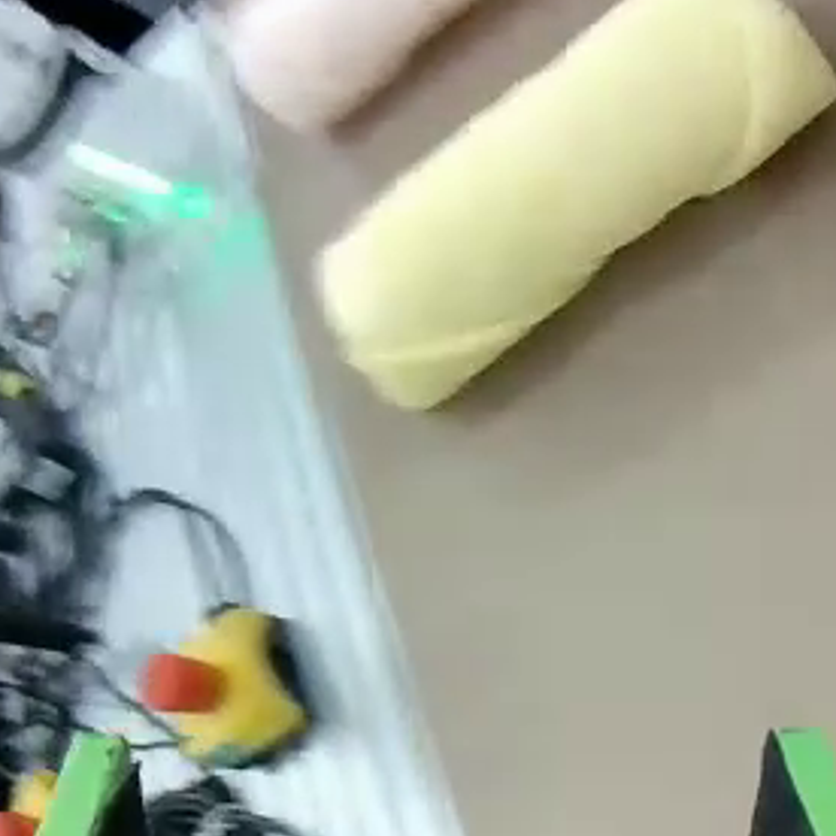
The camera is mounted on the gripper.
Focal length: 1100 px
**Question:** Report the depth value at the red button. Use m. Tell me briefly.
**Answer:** 0.650m.

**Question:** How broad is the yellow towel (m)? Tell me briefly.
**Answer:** The yellow towel: about 0.073m.

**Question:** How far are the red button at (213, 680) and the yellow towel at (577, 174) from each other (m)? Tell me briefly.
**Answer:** Estimated: 0.406m.

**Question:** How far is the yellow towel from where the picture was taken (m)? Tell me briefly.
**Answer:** 0.379m, roughly.

